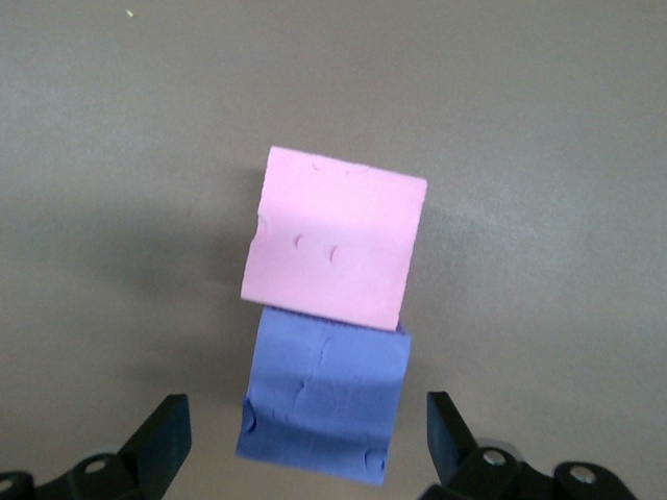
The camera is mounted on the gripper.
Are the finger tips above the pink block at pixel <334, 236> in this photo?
No
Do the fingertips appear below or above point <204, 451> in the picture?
Above
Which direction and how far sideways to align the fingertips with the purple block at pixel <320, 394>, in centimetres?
Right: 0.5 cm
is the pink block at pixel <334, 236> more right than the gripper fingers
Yes
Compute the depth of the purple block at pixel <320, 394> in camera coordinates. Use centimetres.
15.8 cm
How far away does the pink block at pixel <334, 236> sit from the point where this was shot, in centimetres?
15.4 cm
